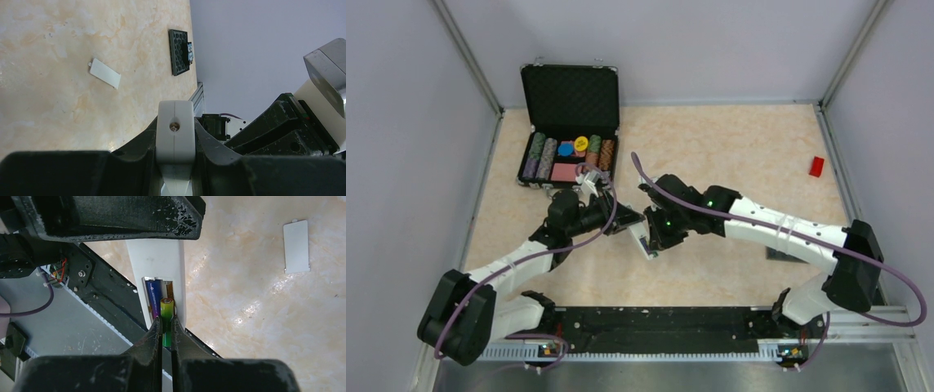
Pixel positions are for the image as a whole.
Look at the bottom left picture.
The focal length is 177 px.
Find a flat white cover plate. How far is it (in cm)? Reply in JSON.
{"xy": [296, 246], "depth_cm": 21.3}
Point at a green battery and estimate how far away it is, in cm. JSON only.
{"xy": [166, 310], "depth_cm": 13.5}
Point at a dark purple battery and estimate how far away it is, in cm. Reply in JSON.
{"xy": [153, 301], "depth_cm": 14.0}
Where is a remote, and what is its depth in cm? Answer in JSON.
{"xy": [157, 265], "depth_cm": 11.8}
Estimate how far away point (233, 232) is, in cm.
23.6
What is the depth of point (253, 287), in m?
0.252
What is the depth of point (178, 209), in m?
0.087
